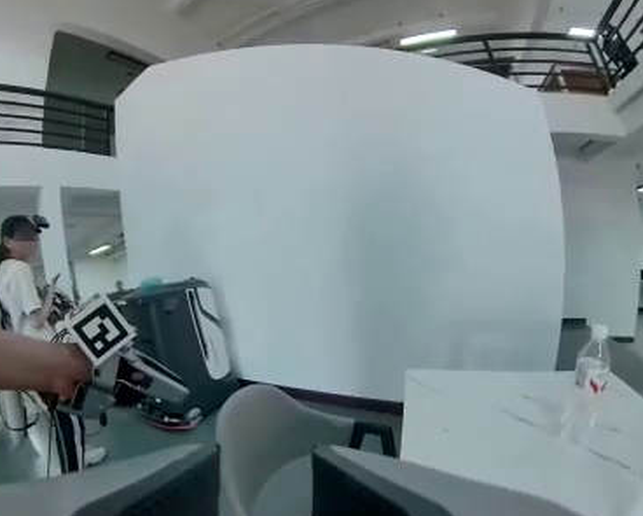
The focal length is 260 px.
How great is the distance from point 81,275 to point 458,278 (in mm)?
7987

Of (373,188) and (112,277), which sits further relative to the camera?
(112,277)

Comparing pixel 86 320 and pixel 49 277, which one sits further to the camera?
pixel 49 277

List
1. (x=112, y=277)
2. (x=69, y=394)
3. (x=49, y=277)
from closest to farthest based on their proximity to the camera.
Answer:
(x=69, y=394), (x=49, y=277), (x=112, y=277)

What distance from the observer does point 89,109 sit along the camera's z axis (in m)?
2.653

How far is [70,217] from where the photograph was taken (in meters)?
3.001

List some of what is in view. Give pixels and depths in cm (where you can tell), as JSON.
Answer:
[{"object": "bottle", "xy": [591, 359]}, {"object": "chair", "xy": [254, 443], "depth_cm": 55.3}]

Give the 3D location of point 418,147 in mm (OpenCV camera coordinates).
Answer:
(608, -692, 1671)

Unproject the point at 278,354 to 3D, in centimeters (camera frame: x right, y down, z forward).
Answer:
(-33.4, 77.4, 202.3)

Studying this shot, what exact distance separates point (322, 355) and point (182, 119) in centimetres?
257.1

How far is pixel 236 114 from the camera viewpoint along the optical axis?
2136 millimetres

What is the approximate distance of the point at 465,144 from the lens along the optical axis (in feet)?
5.156

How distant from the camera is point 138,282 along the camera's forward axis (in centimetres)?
269.2

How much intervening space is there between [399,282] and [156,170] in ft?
8.554

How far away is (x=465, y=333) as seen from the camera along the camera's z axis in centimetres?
156.4

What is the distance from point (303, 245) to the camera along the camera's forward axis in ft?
6.370

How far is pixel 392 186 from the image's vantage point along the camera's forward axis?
1730mm

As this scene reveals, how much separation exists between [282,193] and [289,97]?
75.5cm
